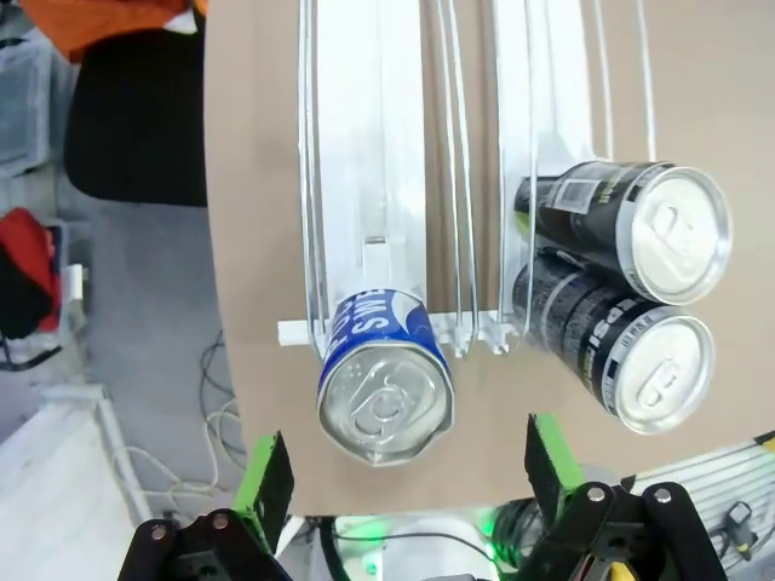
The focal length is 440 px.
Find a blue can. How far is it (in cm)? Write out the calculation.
Location: (385, 396)
Edge pixels: (321, 377), (449, 377)
Size in pixels = 449 − 321 = 128 px
True size ≈ 4.5 cm
Depth = focal length × true size / size in pixels = 440 × 4.5 / 128 = 15.5 cm
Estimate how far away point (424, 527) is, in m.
0.49
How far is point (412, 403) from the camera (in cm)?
15.6
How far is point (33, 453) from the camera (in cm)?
96.5
